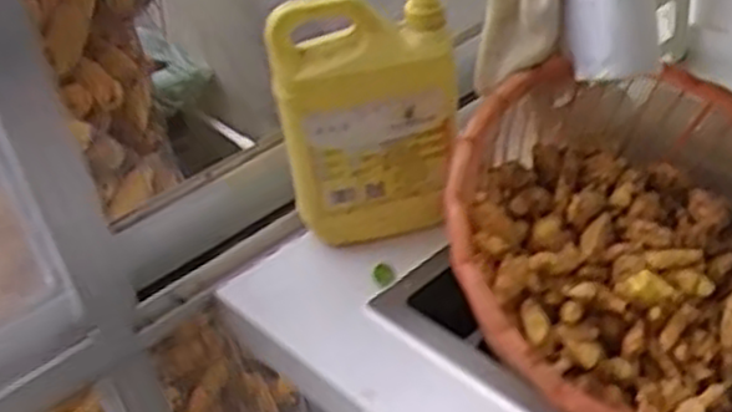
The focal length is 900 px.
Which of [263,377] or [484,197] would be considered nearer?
[484,197]

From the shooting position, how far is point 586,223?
2.509 ft

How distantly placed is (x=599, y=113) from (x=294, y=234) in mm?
317

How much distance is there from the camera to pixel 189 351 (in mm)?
1502

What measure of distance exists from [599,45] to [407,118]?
0.547ft

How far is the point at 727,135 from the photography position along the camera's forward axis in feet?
2.576

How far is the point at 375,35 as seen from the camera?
2.304 ft

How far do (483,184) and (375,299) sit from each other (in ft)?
0.438

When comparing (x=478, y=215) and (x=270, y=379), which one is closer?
(x=478, y=215)

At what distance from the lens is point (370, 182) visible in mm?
771

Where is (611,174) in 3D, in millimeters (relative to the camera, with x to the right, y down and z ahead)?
(217, -27, 782)

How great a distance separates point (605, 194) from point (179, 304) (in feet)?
1.241

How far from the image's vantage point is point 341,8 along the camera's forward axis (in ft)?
2.276

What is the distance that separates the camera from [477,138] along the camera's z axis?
70.5 cm

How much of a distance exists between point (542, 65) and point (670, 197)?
0.619ft

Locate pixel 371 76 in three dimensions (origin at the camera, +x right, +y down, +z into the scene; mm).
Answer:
(5, -102, 712)

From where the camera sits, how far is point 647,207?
0.778 m

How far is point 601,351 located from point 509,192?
155 millimetres

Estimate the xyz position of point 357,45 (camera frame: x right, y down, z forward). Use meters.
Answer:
(-0.006, -0.126, 0.707)

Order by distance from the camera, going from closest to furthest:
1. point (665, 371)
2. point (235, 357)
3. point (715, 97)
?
point (665, 371) < point (715, 97) < point (235, 357)

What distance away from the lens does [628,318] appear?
729mm

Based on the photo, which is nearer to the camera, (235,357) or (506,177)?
(506,177)

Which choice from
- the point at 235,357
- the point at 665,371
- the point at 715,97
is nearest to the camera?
the point at 665,371
